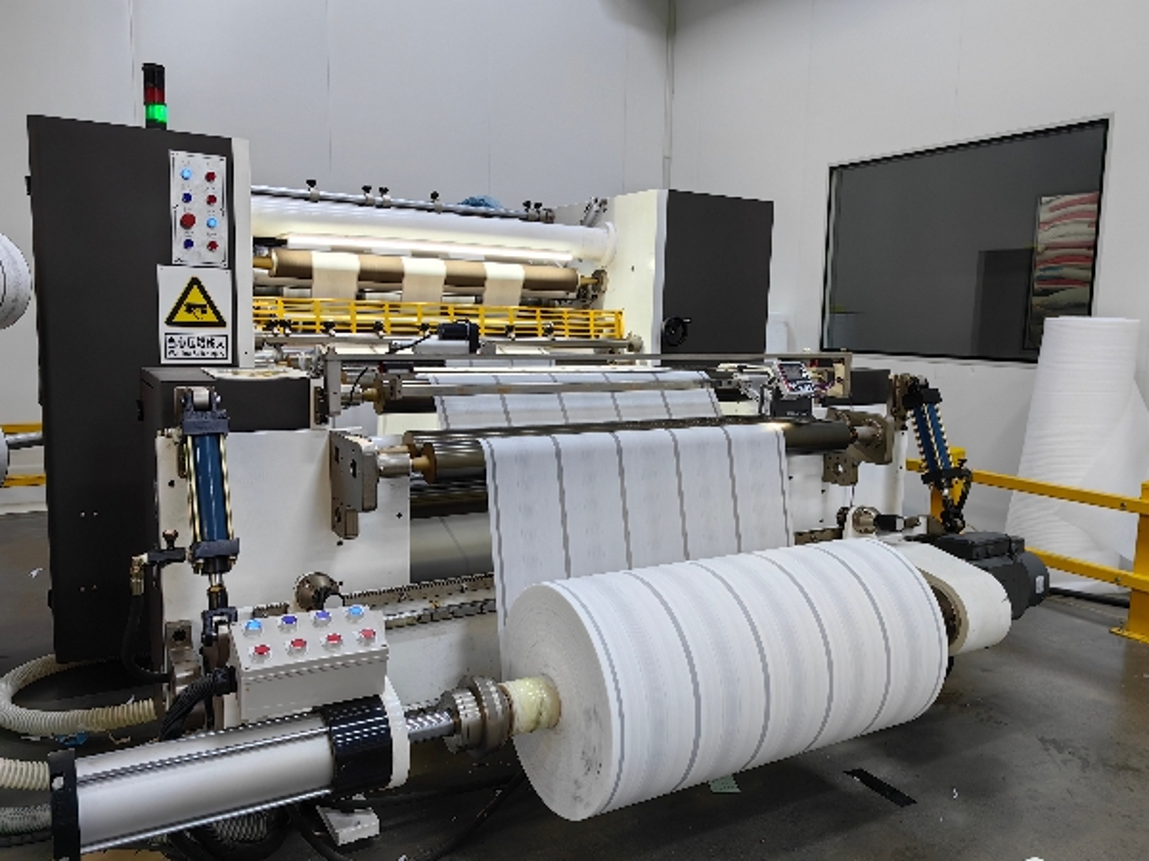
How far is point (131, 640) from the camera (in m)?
2.07
